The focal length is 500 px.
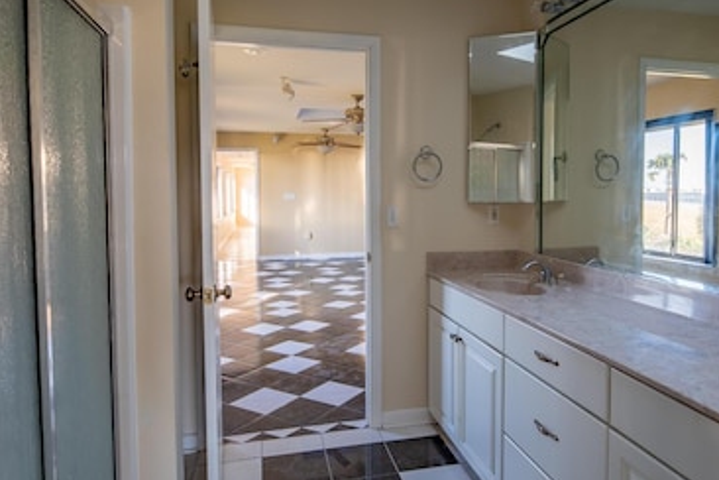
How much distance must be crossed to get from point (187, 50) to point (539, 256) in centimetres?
205

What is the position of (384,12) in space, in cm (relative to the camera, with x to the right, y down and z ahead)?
(14, -121, 256)

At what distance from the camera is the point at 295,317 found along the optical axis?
16.9ft

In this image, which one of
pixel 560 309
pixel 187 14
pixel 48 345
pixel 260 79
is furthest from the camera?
pixel 260 79

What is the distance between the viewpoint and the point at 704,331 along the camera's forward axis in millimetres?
1471

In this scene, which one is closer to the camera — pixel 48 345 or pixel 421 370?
pixel 48 345

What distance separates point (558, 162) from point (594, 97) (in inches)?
15.1

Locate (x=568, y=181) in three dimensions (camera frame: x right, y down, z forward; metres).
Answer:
(1.08, -0.30, 2.43)

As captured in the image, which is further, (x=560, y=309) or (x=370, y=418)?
(x=370, y=418)

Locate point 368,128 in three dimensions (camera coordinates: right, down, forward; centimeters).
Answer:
(6, -60, 263)

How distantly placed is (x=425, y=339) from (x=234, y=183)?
9489 millimetres

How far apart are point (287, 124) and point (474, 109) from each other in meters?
5.80

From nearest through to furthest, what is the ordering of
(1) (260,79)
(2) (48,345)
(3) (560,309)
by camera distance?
(2) (48,345), (3) (560,309), (1) (260,79)

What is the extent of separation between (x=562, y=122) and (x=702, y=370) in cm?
164

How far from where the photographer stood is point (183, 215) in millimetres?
2489

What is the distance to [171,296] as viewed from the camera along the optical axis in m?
1.63

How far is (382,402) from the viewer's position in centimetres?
274

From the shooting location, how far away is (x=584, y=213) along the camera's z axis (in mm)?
2328

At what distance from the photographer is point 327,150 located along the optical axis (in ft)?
29.2

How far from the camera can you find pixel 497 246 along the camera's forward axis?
2.80 meters

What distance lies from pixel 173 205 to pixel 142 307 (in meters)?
0.33

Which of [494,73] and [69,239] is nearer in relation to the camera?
[69,239]

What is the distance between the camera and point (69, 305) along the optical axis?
1.26 metres
